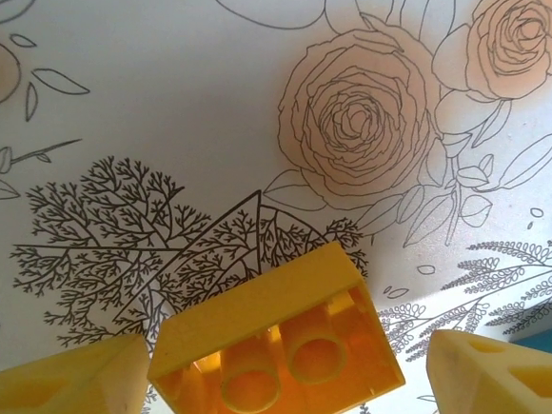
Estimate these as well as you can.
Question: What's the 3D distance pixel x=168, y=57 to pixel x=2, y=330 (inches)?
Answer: 3.1 in

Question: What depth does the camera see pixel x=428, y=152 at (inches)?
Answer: 3.6 in

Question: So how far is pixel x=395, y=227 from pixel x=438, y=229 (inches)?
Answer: 0.5 in

